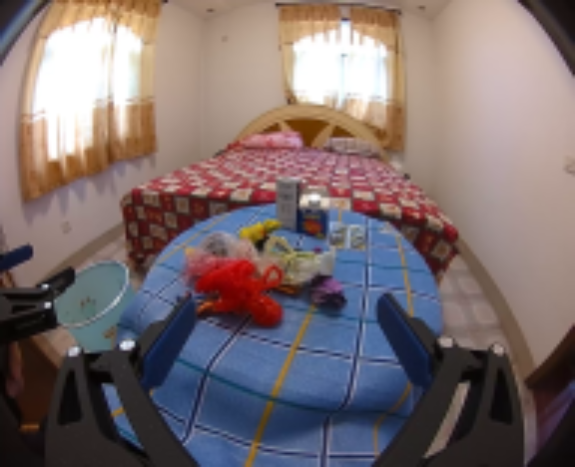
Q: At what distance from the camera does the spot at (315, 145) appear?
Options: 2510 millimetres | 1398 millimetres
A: 2510 millimetres
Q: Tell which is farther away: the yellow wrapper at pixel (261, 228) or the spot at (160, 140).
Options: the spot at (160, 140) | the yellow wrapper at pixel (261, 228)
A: the spot at (160, 140)
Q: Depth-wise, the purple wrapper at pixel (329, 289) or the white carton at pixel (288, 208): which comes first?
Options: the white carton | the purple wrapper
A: the purple wrapper
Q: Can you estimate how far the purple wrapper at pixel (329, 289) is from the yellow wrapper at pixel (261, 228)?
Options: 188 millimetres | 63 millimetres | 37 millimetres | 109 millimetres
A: 188 millimetres
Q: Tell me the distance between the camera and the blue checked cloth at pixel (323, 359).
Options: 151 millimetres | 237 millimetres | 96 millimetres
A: 237 millimetres
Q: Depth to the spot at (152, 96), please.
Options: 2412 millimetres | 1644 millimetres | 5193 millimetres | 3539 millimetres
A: 1644 millimetres
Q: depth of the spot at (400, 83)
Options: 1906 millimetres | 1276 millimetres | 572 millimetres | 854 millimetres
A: 1906 millimetres
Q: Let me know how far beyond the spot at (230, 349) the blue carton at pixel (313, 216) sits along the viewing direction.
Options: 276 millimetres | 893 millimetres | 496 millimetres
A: 276 millimetres
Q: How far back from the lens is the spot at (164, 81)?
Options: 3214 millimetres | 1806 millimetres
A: 1806 millimetres
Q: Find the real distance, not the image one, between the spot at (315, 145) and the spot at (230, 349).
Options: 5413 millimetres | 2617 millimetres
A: 2617 millimetres
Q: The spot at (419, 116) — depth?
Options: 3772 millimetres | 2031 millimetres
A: 2031 millimetres
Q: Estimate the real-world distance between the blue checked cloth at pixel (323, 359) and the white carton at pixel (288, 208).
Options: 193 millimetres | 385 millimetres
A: 385 millimetres
